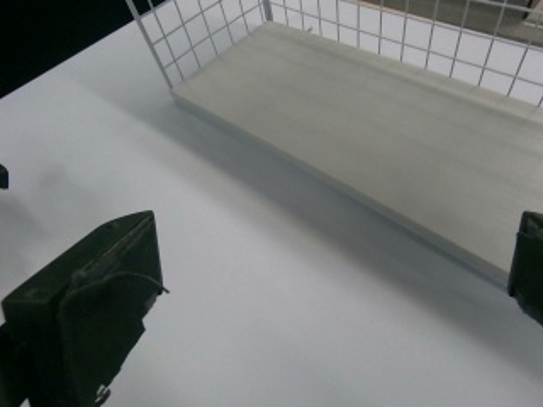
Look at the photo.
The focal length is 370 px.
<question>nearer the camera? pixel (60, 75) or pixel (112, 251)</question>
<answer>pixel (112, 251)</answer>
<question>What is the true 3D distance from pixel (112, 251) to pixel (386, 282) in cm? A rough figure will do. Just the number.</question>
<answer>20</answer>
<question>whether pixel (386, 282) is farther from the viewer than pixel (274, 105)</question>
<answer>No</answer>
